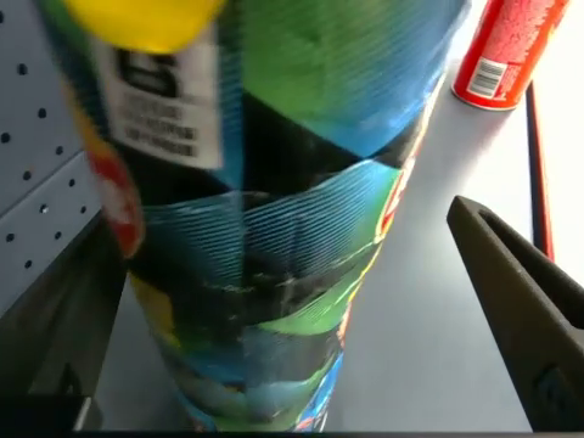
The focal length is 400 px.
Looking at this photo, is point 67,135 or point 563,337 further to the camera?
point 67,135

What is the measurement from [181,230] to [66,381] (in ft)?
0.13

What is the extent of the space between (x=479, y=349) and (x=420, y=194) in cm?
13.1

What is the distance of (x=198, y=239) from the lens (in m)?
0.07

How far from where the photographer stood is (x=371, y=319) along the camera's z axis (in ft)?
0.78

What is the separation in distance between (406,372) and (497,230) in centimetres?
13.4

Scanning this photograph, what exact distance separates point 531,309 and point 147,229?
79 millimetres

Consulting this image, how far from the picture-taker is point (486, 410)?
0.20 meters

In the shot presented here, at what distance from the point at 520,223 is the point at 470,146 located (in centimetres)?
9.7

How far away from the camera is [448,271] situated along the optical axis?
0.26m

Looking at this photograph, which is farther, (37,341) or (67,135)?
(67,135)

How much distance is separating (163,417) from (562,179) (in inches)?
13.92

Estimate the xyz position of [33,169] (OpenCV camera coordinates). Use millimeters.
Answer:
(-154, -29, 227)

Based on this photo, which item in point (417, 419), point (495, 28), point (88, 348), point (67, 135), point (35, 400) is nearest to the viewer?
point (35, 400)

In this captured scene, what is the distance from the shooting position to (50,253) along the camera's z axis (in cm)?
25.2

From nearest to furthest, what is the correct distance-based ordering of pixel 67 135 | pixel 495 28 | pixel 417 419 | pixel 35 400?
pixel 35 400 → pixel 417 419 → pixel 67 135 → pixel 495 28

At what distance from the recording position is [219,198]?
2.36 inches

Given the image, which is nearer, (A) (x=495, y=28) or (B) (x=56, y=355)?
(B) (x=56, y=355)

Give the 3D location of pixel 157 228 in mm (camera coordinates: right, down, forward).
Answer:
(-23, 2, 67)

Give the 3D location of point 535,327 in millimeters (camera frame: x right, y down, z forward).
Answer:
(50, 22, 84)

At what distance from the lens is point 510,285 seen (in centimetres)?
9.3

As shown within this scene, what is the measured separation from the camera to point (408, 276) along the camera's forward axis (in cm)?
26.1

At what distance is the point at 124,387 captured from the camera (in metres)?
0.20
